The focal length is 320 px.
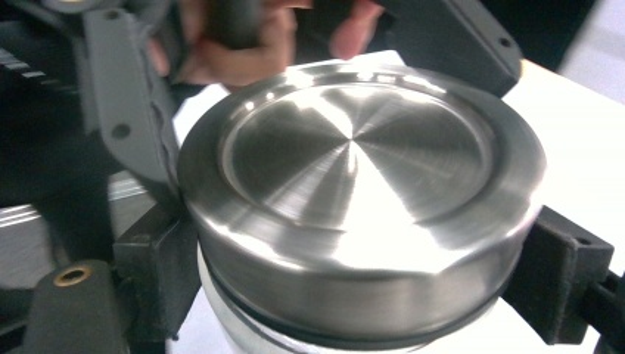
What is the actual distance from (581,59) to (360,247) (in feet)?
6.831

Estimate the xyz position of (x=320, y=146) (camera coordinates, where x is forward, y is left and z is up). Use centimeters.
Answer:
(7.2, -0.2, 0.7)

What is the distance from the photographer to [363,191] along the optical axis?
6.2 centimetres

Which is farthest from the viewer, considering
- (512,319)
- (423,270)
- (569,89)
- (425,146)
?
(569,89)

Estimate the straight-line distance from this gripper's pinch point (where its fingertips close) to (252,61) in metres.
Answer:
0.086

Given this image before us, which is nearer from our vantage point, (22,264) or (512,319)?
(512,319)

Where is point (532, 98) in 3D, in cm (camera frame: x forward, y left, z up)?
(42.8, -29.7, 10.6)

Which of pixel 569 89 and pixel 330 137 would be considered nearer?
pixel 330 137

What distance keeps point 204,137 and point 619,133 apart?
0.483 meters

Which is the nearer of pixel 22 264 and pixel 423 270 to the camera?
pixel 423 270

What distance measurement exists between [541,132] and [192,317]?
41.2cm

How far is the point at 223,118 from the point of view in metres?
0.078

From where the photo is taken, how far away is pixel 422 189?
0.200ft

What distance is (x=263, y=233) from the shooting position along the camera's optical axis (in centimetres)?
5.4

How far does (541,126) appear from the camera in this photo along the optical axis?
381 millimetres

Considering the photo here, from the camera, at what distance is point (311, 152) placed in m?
0.071

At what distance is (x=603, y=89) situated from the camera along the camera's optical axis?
1551 mm

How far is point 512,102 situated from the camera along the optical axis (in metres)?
0.421

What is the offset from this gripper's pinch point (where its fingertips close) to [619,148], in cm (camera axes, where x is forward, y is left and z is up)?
(23.6, -32.8, 3.8)

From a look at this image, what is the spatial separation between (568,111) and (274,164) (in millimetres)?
479

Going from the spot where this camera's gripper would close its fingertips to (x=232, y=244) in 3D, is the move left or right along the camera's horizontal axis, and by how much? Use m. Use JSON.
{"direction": "left", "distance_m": 0.022}

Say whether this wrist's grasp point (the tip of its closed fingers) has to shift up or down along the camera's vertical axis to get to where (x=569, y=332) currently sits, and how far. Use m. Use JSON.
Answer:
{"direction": "down", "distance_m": 0.029}

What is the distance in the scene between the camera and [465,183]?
0.199ft

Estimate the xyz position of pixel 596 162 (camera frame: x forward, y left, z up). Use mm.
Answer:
(331, -296, 14)

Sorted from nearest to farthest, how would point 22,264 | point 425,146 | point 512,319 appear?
point 425,146 → point 512,319 → point 22,264

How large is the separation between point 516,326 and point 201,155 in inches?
9.33

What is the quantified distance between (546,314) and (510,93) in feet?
1.476
